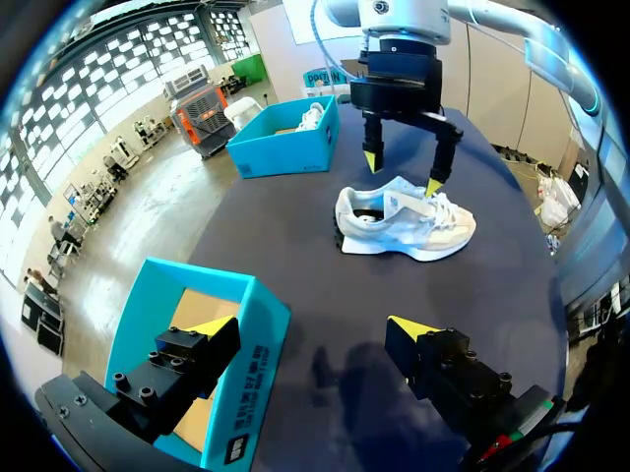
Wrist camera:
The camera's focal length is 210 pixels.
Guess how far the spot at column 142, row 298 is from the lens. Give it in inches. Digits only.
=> 12
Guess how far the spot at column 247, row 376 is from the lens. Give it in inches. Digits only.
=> 9
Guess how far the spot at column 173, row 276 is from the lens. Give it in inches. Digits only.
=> 15
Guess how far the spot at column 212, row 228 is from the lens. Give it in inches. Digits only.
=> 22
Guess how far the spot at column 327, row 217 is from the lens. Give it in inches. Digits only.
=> 19
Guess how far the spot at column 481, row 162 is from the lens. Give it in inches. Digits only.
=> 19
